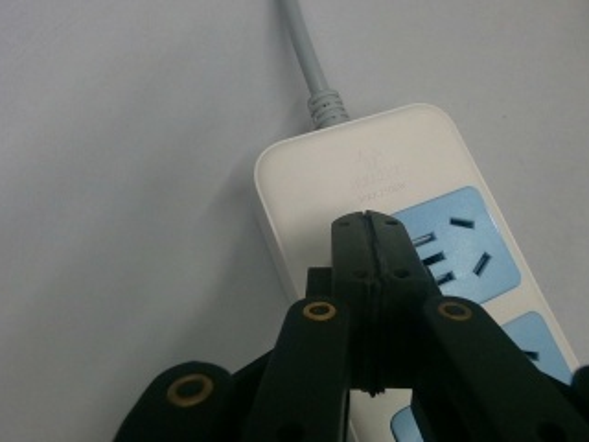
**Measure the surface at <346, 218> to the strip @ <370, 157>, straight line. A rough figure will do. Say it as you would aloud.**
two centimetres

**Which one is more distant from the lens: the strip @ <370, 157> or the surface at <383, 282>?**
the strip @ <370, 157>

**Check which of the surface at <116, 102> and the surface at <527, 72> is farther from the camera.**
the surface at <527, 72>

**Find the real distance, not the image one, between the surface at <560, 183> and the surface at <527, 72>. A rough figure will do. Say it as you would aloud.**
six centimetres

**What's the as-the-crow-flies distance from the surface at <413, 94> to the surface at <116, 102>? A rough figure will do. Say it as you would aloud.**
twelve centimetres

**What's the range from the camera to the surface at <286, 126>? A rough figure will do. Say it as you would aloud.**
sixteen centimetres

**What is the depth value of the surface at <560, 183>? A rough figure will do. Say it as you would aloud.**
sixteen centimetres

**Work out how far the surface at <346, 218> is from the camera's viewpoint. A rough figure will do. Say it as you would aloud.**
twelve centimetres

